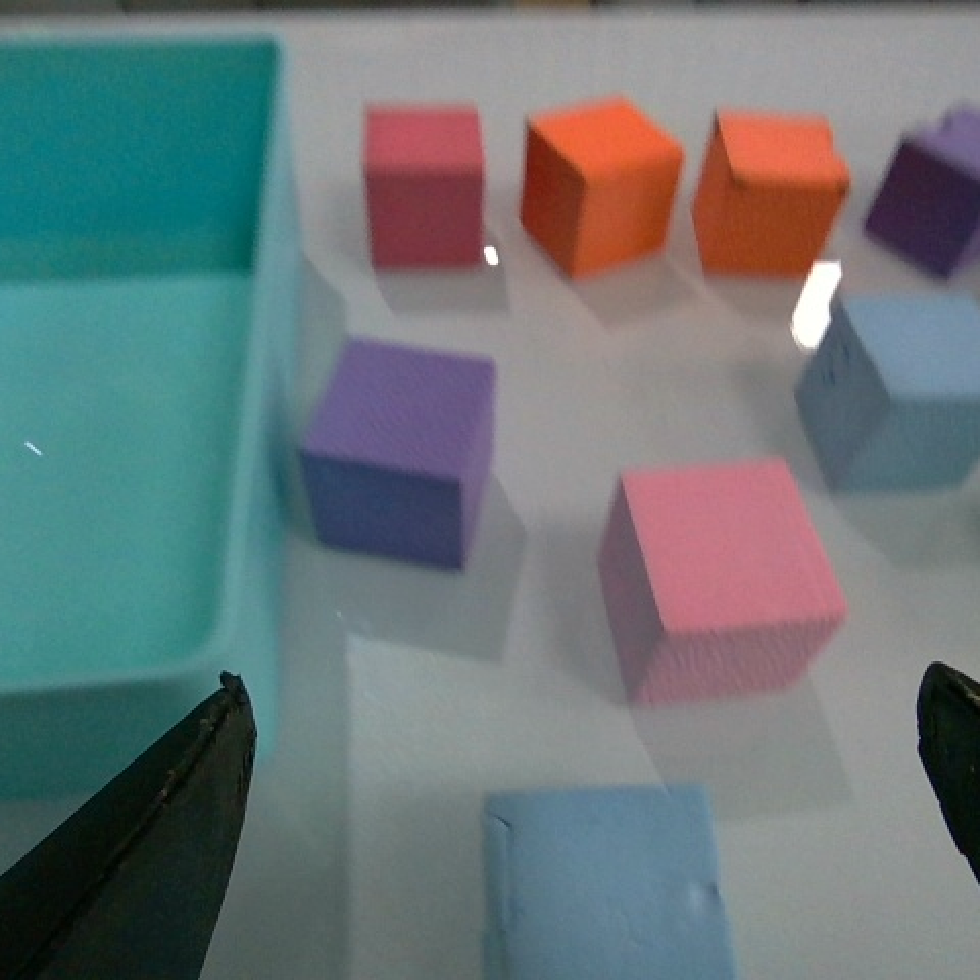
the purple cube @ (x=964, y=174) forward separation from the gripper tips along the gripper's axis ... 36.4cm
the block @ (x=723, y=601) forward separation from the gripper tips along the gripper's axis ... 12.0cm
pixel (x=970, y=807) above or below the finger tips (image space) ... below
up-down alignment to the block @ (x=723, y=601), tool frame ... down by 7.9cm
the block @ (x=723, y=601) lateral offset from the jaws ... right by 6.2cm
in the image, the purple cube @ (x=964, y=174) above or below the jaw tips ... above
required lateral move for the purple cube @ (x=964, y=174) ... right
